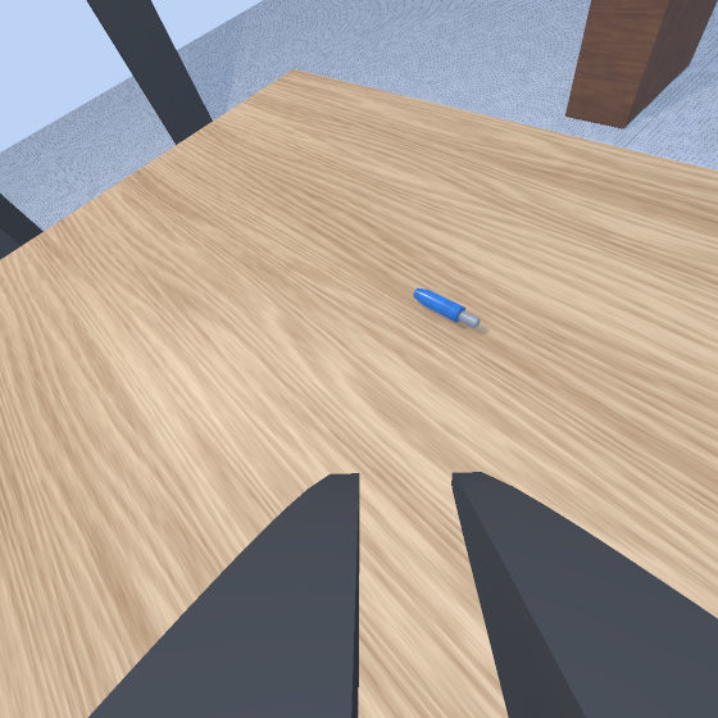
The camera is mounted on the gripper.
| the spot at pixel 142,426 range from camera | 0.216 m |
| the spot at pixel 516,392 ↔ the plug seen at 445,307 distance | 0.057 m |
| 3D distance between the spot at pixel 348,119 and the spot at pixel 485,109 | 2.047 m |
